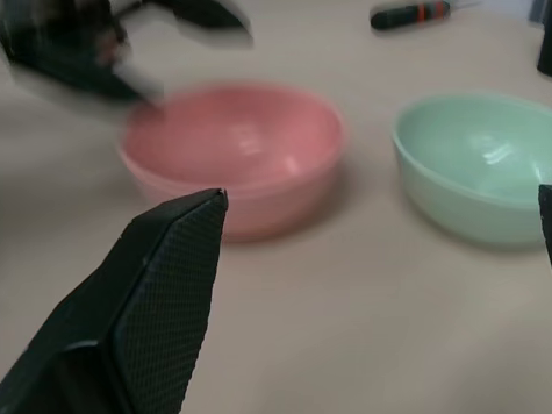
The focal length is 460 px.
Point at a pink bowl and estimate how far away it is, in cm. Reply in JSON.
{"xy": [235, 143], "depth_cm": 33.1}
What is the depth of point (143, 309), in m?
0.06
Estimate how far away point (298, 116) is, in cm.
32.4
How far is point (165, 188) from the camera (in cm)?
23.0
